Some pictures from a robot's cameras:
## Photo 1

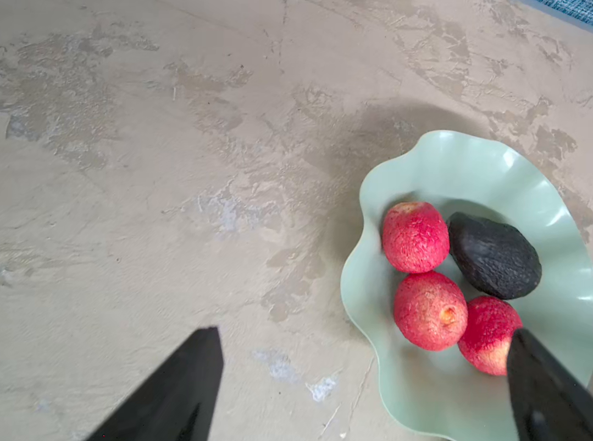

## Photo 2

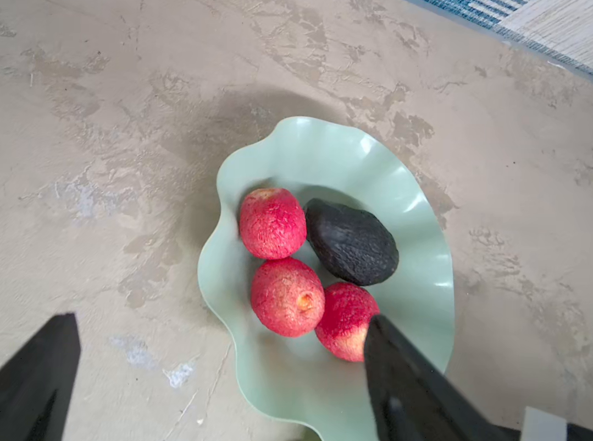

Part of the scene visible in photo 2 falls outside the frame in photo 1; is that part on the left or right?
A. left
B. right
B
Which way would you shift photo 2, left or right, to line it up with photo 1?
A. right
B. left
A
